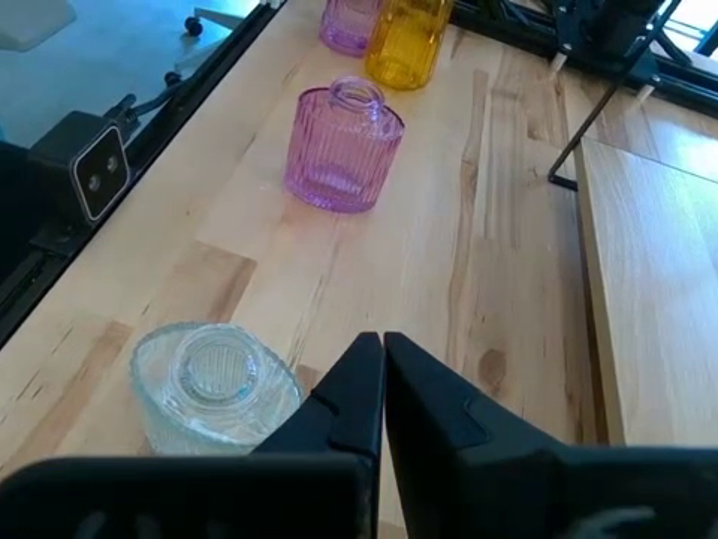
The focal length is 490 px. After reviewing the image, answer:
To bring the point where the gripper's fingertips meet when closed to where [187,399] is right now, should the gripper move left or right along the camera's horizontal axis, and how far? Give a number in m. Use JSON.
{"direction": "left", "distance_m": 0.066}

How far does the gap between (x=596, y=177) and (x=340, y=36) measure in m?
0.270

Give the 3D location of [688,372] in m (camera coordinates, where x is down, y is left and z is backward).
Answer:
(0.056, -0.181, -0.273)

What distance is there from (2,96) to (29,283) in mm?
1605

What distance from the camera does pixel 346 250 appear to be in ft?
1.067

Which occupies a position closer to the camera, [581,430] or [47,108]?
[581,430]

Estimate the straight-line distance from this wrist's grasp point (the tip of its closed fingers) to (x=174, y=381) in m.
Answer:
0.094

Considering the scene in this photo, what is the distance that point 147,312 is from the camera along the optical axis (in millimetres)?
261

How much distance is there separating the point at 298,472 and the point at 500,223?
368 mm

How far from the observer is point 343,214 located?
13.55 inches

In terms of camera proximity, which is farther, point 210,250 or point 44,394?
point 210,250

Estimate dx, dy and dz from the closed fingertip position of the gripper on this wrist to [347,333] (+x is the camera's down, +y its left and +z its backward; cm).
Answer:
(1.9, 1.2, -17.6)

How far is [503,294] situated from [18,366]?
287mm

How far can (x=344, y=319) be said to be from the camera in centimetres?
29.1

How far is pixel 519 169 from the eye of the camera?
1.420 ft

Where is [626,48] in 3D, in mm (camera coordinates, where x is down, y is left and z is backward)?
(-253, -305, -566)

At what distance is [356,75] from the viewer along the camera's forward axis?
462 mm

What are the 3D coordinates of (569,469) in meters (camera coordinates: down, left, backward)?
(0.014, -0.015, -0.035)

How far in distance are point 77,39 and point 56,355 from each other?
1931 millimetres

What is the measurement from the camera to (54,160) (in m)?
0.241

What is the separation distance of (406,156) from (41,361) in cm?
29.5

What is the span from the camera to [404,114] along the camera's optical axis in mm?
441

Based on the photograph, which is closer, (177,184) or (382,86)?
(177,184)

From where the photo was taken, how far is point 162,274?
27.8 centimetres

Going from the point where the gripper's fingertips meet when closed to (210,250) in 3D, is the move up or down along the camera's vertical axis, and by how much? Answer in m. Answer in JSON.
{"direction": "up", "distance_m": 0.030}

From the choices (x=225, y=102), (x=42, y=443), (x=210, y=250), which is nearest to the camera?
(x=42, y=443)

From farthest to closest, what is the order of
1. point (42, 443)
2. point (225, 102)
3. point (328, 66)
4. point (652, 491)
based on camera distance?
point (328, 66), point (225, 102), point (42, 443), point (652, 491)
